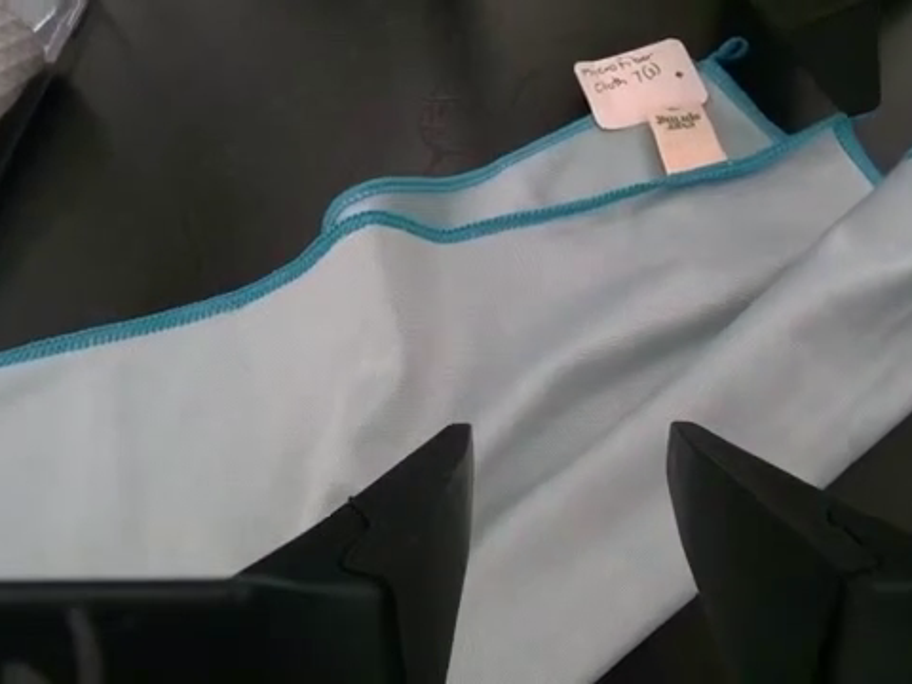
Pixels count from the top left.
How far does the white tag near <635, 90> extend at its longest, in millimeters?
48mm
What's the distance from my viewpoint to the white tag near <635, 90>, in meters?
0.258m
